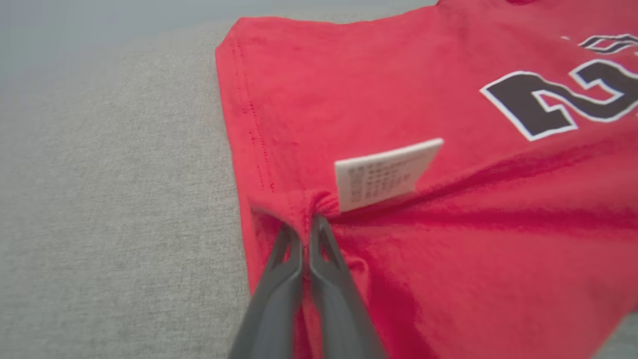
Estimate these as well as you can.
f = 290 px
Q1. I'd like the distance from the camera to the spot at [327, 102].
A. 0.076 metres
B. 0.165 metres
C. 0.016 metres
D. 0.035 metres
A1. B. 0.165 metres

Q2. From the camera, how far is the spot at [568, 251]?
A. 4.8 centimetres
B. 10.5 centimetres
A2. B. 10.5 centimetres

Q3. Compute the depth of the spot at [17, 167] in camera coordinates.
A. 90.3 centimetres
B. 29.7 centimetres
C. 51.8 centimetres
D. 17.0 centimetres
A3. D. 17.0 centimetres

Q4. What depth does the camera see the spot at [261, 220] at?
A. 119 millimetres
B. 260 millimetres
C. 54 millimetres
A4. A. 119 millimetres

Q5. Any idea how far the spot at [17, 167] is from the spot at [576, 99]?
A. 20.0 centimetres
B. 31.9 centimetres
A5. B. 31.9 centimetres

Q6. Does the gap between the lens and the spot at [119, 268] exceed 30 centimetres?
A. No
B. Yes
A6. A. No

